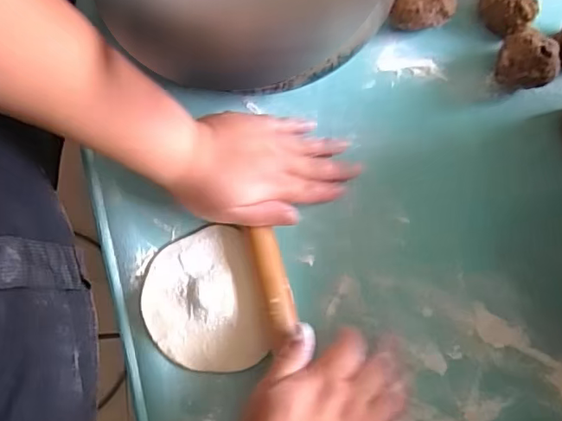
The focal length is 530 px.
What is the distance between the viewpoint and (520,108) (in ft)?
1.584

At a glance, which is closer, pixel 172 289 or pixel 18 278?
pixel 18 278

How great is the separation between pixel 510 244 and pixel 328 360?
194 millimetres

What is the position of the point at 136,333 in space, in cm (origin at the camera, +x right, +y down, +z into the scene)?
(-11.7, 9.9, 41.9)

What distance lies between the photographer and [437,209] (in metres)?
0.461

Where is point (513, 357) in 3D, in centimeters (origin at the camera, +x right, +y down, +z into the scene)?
(18.2, 11.7, 43.7)

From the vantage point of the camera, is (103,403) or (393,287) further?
(103,403)

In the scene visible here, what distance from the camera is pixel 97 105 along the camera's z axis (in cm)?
32.5

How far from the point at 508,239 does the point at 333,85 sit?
0.194 m

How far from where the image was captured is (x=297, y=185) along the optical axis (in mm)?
422

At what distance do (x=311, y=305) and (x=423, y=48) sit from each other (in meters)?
0.245

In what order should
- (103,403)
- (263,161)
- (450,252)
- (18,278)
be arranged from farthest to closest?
(103,403)
(450,252)
(263,161)
(18,278)

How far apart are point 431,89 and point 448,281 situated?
0.166m

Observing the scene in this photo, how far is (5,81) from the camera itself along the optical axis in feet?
0.954

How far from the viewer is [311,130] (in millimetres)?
453

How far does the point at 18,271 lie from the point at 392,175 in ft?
0.999

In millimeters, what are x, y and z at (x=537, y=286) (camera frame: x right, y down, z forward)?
(205, 62, 450)

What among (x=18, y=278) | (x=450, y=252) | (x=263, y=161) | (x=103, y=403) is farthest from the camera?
(x=103, y=403)

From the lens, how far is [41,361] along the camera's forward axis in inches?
11.31

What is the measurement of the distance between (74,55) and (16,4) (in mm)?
41

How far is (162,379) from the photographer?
0.411 m

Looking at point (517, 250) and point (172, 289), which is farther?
point (517, 250)

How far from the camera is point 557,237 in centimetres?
46.0
